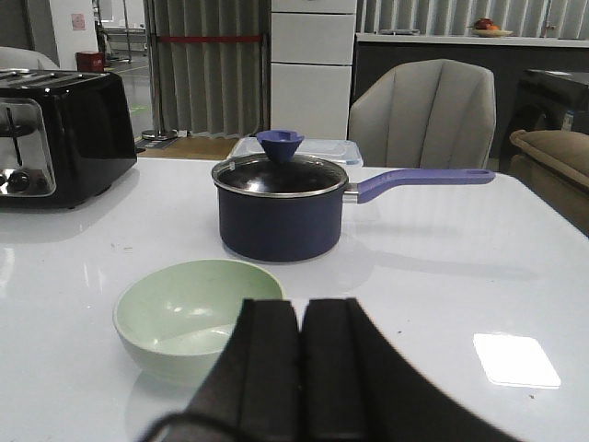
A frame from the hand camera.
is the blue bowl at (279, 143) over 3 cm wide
Yes.

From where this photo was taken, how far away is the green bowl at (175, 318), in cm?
Around 44 cm.

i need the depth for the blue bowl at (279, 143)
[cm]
Around 55 cm.

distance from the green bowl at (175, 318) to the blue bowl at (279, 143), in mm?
Around 235 mm.

